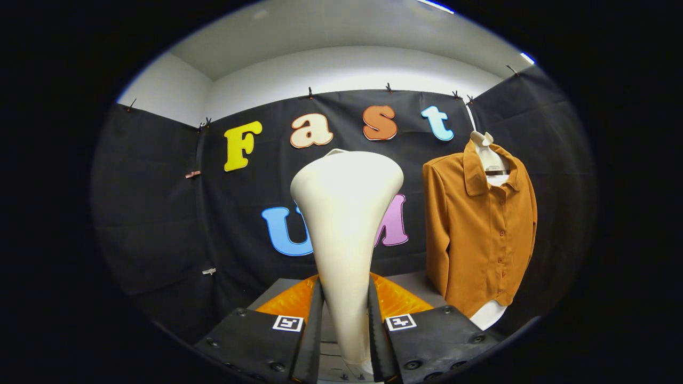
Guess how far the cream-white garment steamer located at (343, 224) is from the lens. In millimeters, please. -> Roughly 119 mm.
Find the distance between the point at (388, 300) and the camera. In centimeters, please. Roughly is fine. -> Roughly 9 cm.
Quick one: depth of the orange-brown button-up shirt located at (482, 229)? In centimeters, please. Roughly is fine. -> Roughly 35 cm.
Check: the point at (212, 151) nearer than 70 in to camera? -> Yes.
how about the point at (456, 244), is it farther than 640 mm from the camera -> No.
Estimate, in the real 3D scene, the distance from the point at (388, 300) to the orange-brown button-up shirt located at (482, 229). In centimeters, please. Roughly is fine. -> Roughly 43 cm.
